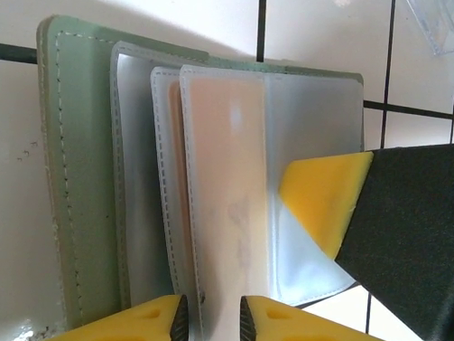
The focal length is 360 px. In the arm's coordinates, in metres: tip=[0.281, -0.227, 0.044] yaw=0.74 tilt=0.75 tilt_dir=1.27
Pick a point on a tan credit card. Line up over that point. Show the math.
Tan credit card: at (225, 143)
Spot straight below the gripper: (191, 297)
Offset right in the picture ≈ 0.018 m
Offset up in the picture ≈ 0.043 m
Picture right, in the arm's axes = (cos(yaw), sin(yaw)) = (cos(0.74), sin(0.74)) = (0.738, 0.674)
Picture up, in the arm's axes = (-sin(yaw), cos(yaw)) = (-0.674, 0.738)
Move = offset right × picture right + offset up × picture up = 0.018 × (0.738, 0.674) + 0.043 × (-0.674, 0.738) = (-0.016, 0.044) m
Goal = tip + move = (0.281, -0.227) + (-0.016, 0.044) = (0.265, -0.183) m
Distance to move = √((-0.016)² + 0.044²) = 0.047 m
Lined up before the move (within 0.02 m)? 0.047 ≥ 0.02, so no
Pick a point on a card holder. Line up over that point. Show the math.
Card holder: at (77, 170)
Spot straight below the gripper: (191, 297)
Offset right in the picture ≈ -0.026 m
Offset up in the picture ≈ 0.036 m
Picture right, in the arm's axes = (cos(yaw), sin(yaw)) = (cos(0.74), sin(0.74)) = (0.738, 0.674)
Picture up, in the arm's axes = (-sin(yaw), cos(yaw)) = (-0.674, 0.738)
Move = offset right × picture right + offset up × picture up = -0.026 × (0.738, 0.674) + 0.036 × (-0.674, 0.738) = (-0.043, 0.009) m
Goal = tip + move = (0.281, -0.227) + (-0.043, 0.009) = (0.238, -0.218) m
Distance to move = √((-0.043)² + 0.009²) = 0.044 m
Lined up before the move (within 0.02 m)? 0.044 ≥ 0.02, so no
